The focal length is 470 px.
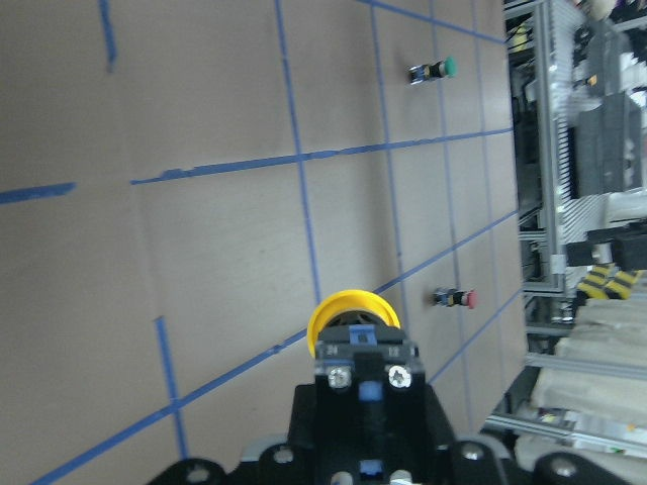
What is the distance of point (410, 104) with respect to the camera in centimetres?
89.9

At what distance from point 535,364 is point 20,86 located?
1489 millimetres

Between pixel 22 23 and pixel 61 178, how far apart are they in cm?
12.8

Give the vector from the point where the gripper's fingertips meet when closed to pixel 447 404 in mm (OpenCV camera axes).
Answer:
(250, 290, 856)

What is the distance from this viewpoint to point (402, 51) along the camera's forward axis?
0.87 meters

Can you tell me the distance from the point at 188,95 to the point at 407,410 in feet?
1.53

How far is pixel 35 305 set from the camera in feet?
1.28

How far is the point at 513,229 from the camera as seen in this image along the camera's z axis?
137.6cm

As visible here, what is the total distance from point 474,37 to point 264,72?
773 mm

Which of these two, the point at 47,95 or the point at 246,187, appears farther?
the point at 246,187

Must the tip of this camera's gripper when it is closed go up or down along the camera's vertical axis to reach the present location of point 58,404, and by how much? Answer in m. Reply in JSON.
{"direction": "down", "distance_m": 0.080}

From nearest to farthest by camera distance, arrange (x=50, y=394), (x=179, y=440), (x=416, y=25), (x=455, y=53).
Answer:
(x=50, y=394), (x=179, y=440), (x=416, y=25), (x=455, y=53)

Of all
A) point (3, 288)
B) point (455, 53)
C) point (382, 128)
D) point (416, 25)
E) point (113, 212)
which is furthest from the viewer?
point (455, 53)

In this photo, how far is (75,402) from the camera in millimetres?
413

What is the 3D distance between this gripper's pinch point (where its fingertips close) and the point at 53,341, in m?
0.34

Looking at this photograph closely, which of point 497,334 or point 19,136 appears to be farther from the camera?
point 497,334

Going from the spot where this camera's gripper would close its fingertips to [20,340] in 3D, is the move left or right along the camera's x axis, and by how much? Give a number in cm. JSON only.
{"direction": "left", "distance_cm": 26.1}

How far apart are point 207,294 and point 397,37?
61.0cm

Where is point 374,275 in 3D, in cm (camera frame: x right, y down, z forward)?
(8.2, 5.2, 79.6)

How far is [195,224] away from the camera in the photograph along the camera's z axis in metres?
0.52

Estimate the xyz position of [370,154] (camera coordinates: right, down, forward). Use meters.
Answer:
(0.074, -0.152, 0.787)

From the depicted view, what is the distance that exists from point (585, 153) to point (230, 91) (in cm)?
196.1

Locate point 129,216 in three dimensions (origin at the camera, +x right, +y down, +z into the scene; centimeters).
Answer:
(-19.0, -2.7, 45.5)

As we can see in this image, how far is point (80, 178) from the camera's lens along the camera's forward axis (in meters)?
0.42

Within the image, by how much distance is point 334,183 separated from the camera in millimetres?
709

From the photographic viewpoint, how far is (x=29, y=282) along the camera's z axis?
0.39 m

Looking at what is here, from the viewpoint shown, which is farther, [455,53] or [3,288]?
[455,53]
